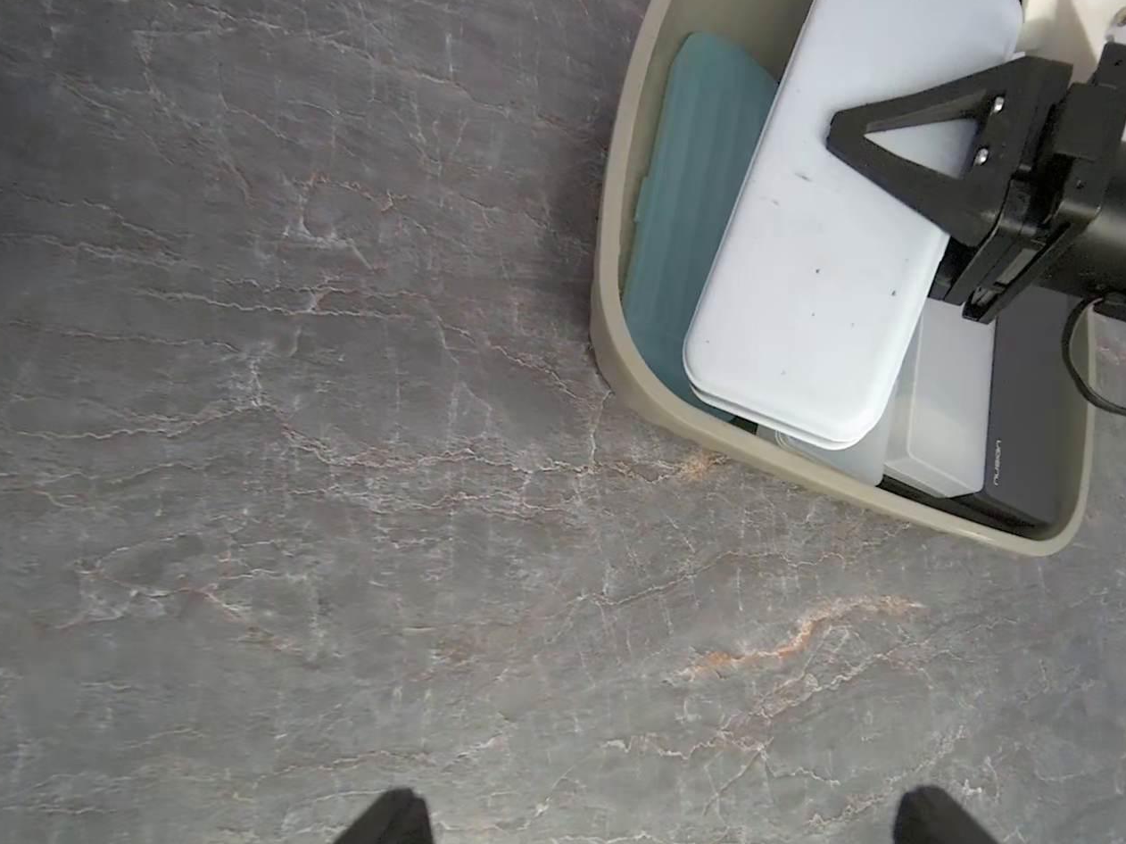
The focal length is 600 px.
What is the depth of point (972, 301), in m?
0.268
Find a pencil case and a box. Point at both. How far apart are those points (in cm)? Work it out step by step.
Pencil case: pixel (807, 259), depth ≈ 25.3 cm
Box: pixel (609, 324), depth ≈ 25.3 cm
Offset in the image plane ≈ 8.7 cm
Depth offset = 25.3 - 25.3 = 0.0 cm
Total distance = √(offset in the image plane² + depth offset²) = √(8.7² + 0.0²) = 8.7 cm
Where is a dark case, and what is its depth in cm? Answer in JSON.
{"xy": [1022, 451], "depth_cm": 37.7}
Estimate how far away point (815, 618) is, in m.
0.359
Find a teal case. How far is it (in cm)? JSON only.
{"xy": [698, 184], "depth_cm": 33.1}
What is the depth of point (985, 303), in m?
0.269
